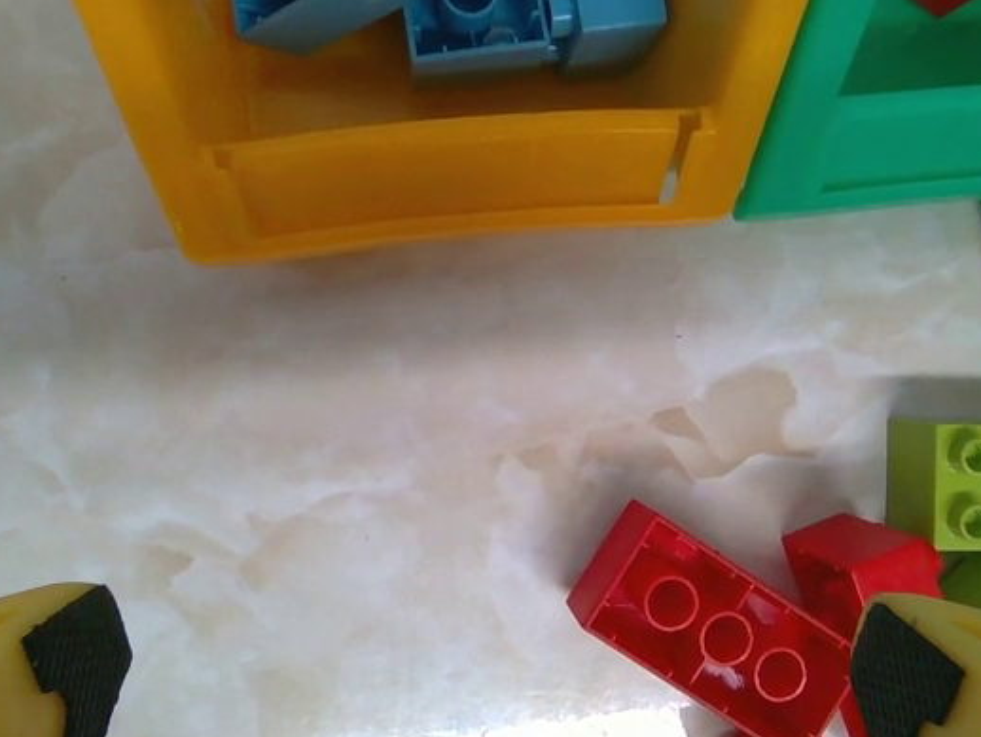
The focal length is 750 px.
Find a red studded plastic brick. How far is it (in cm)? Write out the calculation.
Pixel: (658, 595)
Edge pixels: (595, 554), (835, 709)
Apparent size = √((835 − 595)² + (709 − 554)²) = 286 px
Actual size ≈ 6.6 cm
Depth = focal length × actual size / apparent size = 750 × 6.6 / 286 = 17.3 cm
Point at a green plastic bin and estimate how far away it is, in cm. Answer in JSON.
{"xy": [902, 107], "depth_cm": 15.2}
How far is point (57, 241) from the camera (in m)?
0.182
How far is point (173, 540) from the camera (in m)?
0.184
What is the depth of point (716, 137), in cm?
14.9
